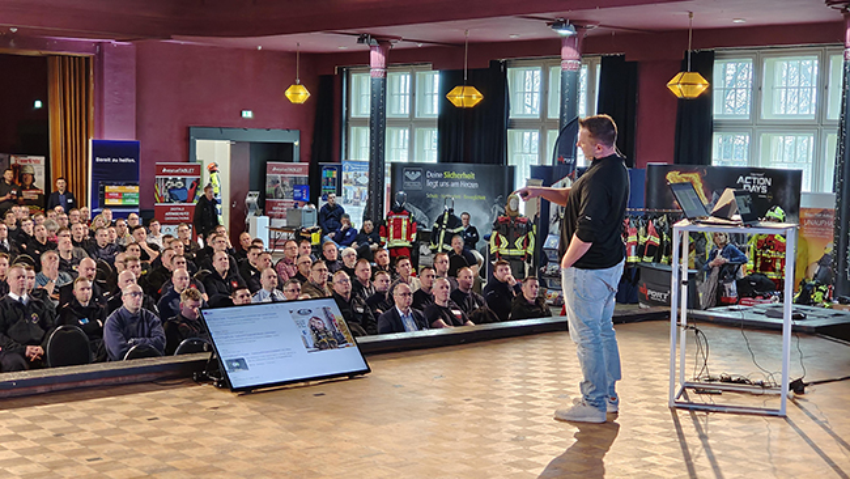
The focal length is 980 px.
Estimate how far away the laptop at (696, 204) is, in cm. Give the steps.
Edges: (668, 183), (742, 223)
Actual size ≈ 41.3 cm
Apparent size = √((742 - 668)² + (223 - 183)²) = 84 px
Distance = focal length · actual size / apparent size = 980 · 41.3 / 84 = 481.8 cm
